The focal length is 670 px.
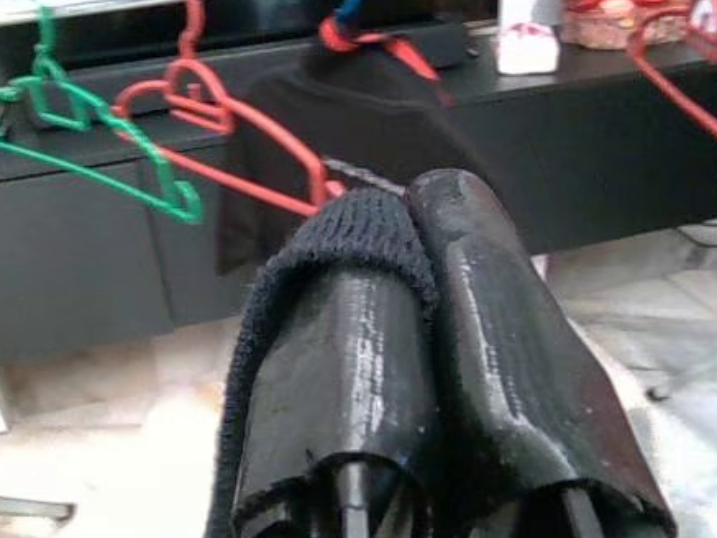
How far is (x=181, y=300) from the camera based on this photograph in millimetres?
1102

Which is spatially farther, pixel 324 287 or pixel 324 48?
pixel 324 48

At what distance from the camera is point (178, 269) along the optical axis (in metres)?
1.071

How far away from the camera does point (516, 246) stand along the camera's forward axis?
0.077 m

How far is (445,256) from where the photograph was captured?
7.1 cm

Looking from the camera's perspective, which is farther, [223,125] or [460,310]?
[223,125]

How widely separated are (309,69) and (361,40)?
0.056 metres

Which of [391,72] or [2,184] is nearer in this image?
[391,72]

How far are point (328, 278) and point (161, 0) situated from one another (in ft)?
1.773

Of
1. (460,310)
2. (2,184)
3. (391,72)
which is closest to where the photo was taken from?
(460,310)

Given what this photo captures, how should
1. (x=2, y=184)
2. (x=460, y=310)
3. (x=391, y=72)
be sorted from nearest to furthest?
(x=460, y=310)
(x=391, y=72)
(x=2, y=184)

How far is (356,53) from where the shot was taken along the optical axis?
0.556 meters

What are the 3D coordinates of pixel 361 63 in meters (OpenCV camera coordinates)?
(0.003, -0.173, 0.556)

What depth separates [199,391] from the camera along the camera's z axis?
1.312 metres

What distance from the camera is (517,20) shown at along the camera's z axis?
3.852 ft

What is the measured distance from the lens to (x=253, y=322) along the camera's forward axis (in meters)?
0.071

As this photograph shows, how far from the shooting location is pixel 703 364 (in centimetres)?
130.3

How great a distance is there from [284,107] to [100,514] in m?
0.804

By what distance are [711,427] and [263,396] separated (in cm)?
131.8

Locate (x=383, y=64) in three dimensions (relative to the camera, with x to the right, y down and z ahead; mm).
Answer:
(20, -170, 550)

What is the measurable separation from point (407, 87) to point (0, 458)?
1.057 metres

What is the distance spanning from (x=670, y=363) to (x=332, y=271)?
4.634 ft

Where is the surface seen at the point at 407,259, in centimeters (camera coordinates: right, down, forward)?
(0.5, -0.1, 6.7)
